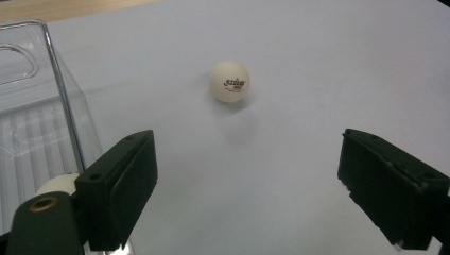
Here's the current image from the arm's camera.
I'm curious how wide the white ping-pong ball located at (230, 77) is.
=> 0.037 m
